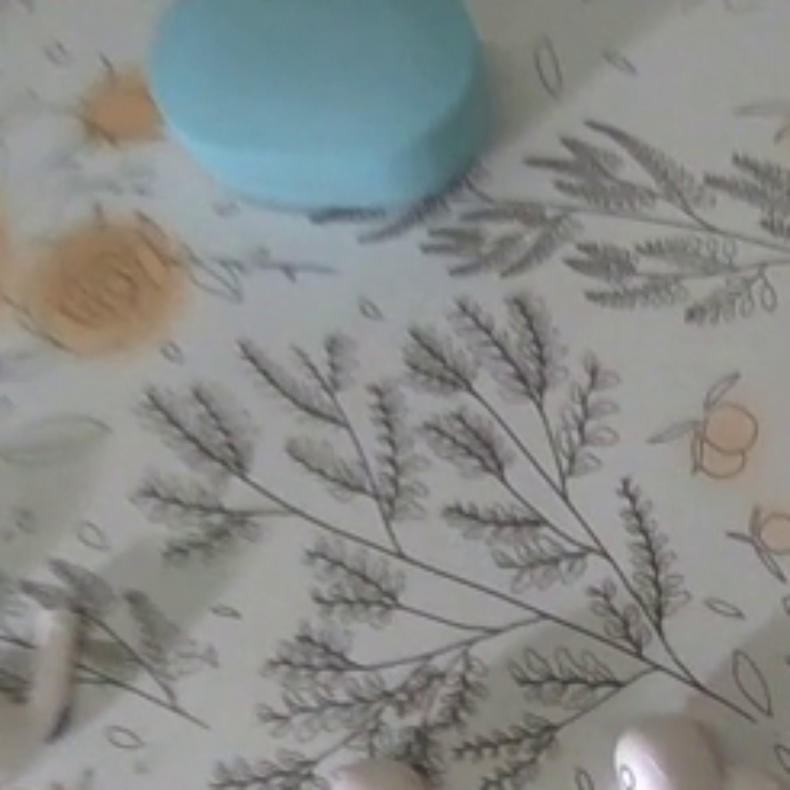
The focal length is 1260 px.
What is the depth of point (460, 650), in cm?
21.3
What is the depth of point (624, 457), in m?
0.219
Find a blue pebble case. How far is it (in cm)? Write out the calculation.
Location: (319, 81)
Endpoints: (149, 86), (486, 86)
Apparent size = 486 - 149 = 337 px
True size ~ 5.9 cm
Depth = focal length * true size / apparent size = 1260 * 5.9 / 337 = 22.1 cm
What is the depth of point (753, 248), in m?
0.227
